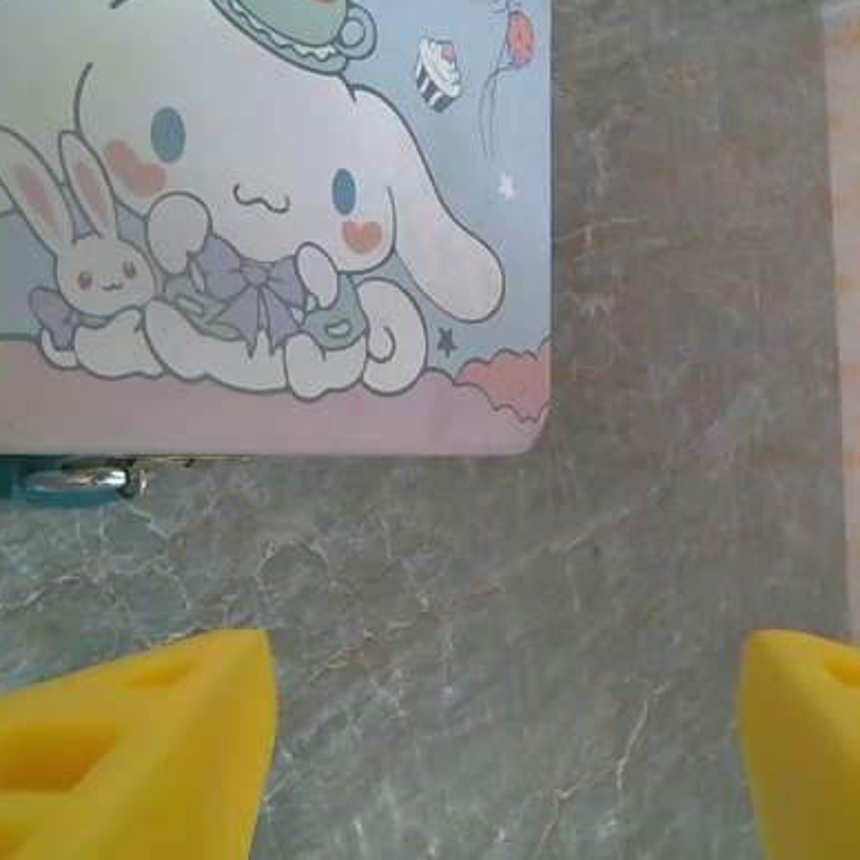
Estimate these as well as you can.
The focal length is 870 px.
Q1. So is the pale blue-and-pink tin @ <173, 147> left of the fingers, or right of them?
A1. Left, judging by the image.

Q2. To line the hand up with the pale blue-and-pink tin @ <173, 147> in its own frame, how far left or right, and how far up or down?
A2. Go 1.9 inches to the left and 1.7 inches up.

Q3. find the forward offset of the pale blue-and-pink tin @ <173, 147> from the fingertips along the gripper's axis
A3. Approx. 2.3 inches.

